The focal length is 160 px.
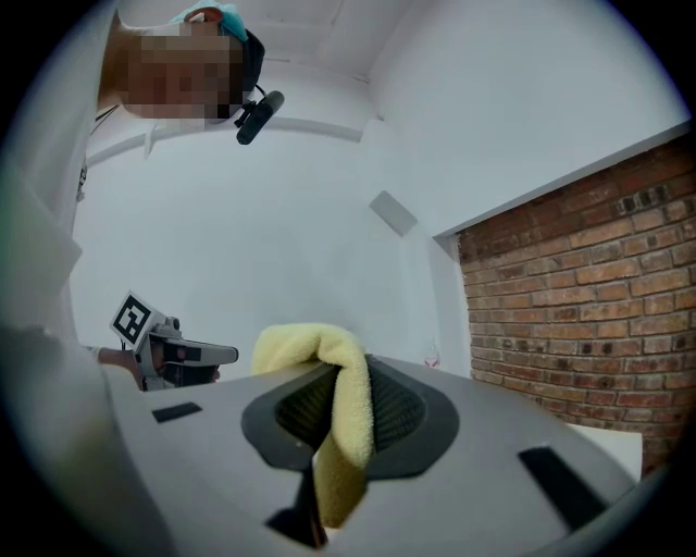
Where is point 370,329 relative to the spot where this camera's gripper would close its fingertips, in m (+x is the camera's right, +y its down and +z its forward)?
(0.085, 0.162, 0.568)

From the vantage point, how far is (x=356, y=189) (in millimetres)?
771

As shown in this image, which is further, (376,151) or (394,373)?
(376,151)

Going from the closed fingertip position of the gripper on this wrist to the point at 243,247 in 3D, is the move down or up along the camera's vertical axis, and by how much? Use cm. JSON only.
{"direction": "up", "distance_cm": 16.9}

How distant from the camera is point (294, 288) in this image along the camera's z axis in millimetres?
600

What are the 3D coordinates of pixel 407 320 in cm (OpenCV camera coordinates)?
(26.2, 19.9, 74.2)

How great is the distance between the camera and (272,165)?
25.12 inches

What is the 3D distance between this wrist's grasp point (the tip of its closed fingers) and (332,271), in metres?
0.567

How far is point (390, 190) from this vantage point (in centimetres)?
67.3

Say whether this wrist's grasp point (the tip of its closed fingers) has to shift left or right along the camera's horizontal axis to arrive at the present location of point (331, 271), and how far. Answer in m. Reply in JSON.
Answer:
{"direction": "left", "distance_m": 0.076}

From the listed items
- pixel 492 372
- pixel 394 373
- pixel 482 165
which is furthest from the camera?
pixel 492 372

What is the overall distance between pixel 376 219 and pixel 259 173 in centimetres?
59.5

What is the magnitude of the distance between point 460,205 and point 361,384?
694mm

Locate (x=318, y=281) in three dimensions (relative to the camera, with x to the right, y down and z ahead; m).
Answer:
(-0.132, 0.012, 0.637)

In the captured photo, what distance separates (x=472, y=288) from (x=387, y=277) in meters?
0.406

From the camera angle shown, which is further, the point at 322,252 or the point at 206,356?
the point at 322,252

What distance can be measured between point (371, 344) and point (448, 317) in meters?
0.364

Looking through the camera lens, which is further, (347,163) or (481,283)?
(347,163)

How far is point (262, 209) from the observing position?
23.54 inches

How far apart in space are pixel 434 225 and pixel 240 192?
0.846m

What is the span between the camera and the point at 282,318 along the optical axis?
566mm

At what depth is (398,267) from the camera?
781mm

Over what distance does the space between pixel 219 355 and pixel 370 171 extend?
910 mm

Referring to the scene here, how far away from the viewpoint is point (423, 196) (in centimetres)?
69.2

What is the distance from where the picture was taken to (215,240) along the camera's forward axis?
514 mm

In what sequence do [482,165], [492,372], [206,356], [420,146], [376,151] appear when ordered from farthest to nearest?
[376,151] → [420,146] → [492,372] → [482,165] → [206,356]

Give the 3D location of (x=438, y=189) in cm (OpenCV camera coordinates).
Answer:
(37.4, -38.0, 61.0)
